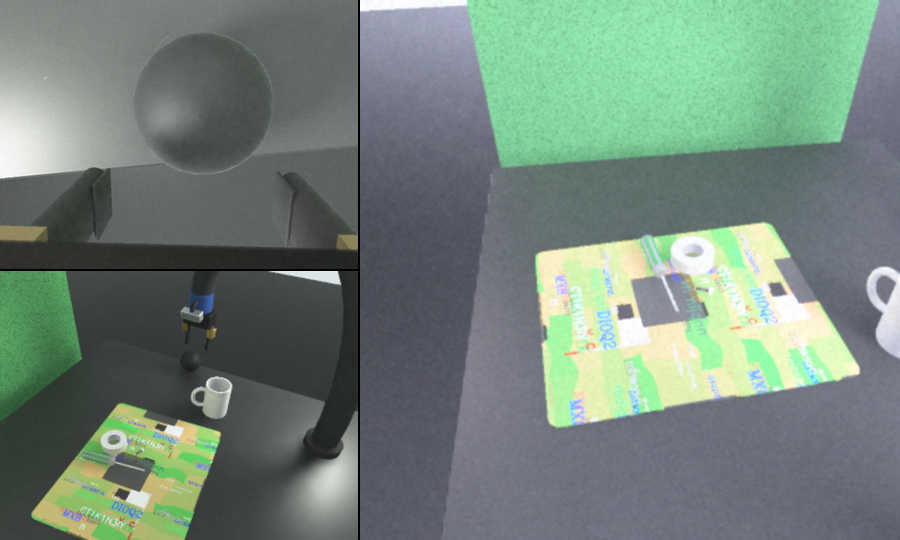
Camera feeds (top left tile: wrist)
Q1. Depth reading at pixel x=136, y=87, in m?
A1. About 0.134 meters from the camera.

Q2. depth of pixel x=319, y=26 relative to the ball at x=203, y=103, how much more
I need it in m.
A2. Pixel x=319, y=26 sits 0.053 meters further back.

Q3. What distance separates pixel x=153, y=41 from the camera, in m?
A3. Around 0.174 meters.

